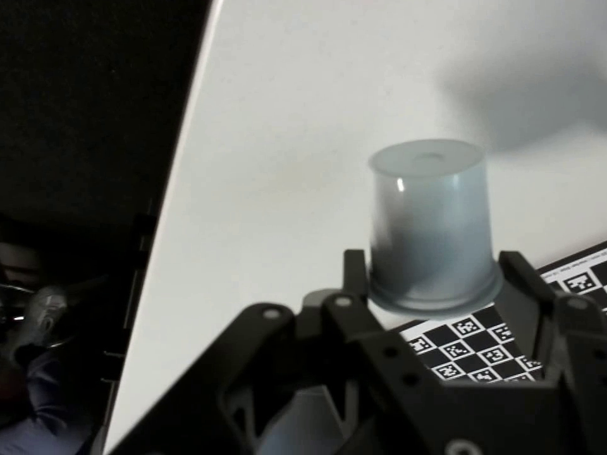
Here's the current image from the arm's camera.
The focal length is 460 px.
Query: the camera and the small translucent white cup at [432, 220] more than 0.06 m apart?
a) No
b) Yes
Result: b
Query: What is the distance between the camera and the spot at pixel [396, 88]?
a) 0.091 m
b) 0.319 m
c) 0.170 m
Result: c
Query: How far away does the spot at pixel [145, 43] sit from the point where this was shot?
a) 0.527 m
b) 1.117 m
Result: b
Query: What distance separates the spot at pixel [454, 330] from the camera?
a) 0.170 m
b) 0.088 m
c) 0.328 m
d) 0.633 m
Result: c
